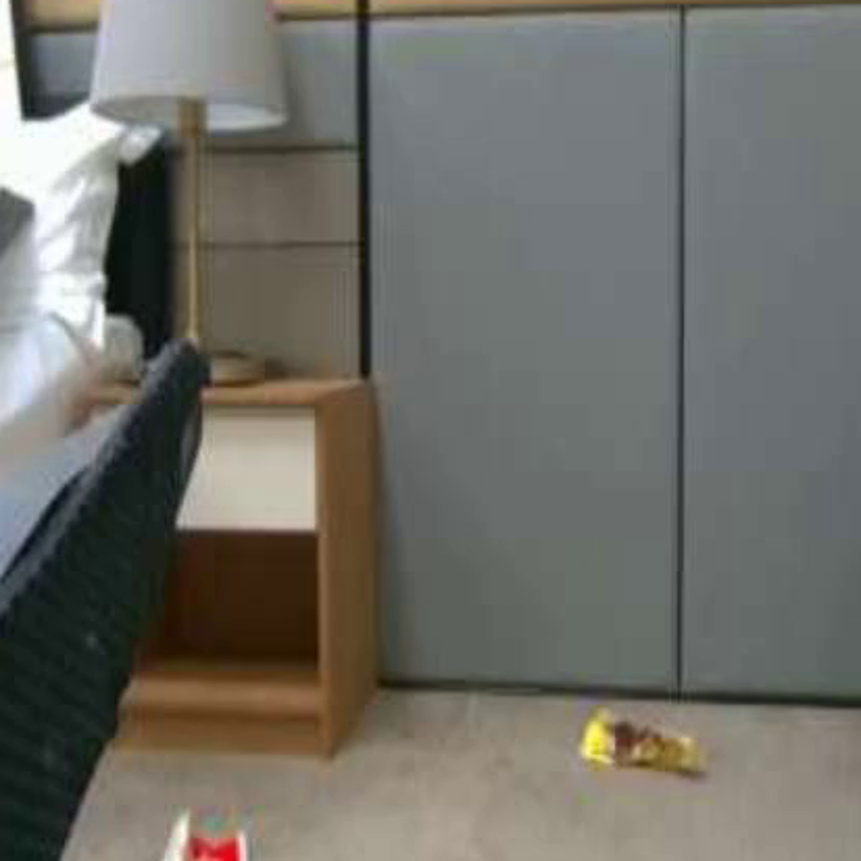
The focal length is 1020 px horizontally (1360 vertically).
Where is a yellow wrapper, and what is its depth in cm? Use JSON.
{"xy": [609, 741], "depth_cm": 149.8}
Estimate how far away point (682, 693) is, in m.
1.72
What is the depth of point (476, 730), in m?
1.60
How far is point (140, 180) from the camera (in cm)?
171.2
